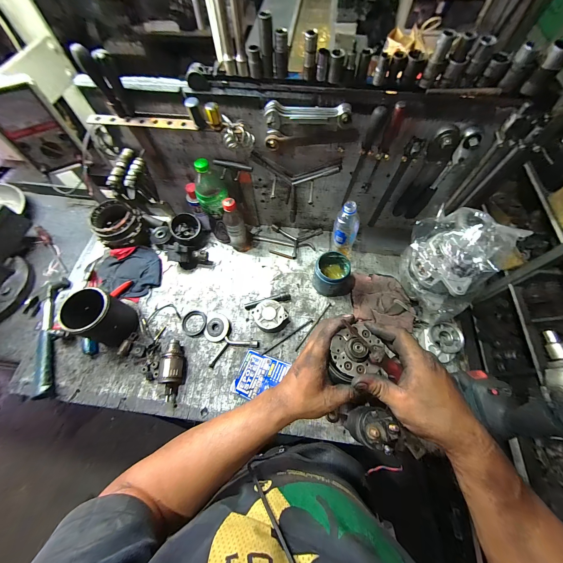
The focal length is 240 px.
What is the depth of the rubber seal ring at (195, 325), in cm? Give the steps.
Opposite edges: (194, 310), (194, 337)
Real size ≈ 7.4 cm
Size in the image = 337 - 310 = 27 px
Distance from the camera = focal length × real size / size in the image = 240 × 7.4 / 27 = 65.8 cm
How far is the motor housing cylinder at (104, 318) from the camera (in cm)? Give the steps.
Opposite edges: (63, 303), (137, 329)
Real size ≈ 19.7 cm
Size in the image = √((137 - 63)² + (329 - 303)²) = 78 px
Distance from the camera = focal length × real size / size in the image = 240 × 19.7 / 78 = 60.6 cm
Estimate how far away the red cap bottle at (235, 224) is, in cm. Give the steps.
Opposite edges: (227, 197), (244, 252)
Real size ≈ 16.2 cm
Size in the image = √((244 - 227)² + (252 - 197)²) = 58 px
Distance from the camera = focal length × real size / size in the image = 240 × 16.2 / 58 = 67.0 cm
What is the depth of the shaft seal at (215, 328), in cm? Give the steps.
Opposite edges: (217, 314), (217, 343)
Real size ≈ 7.7 cm
Size in the image = 343 - 314 = 29 px
Distance from the camera = focal length × real size / size in the image = 240 × 7.7 / 29 = 63.7 cm
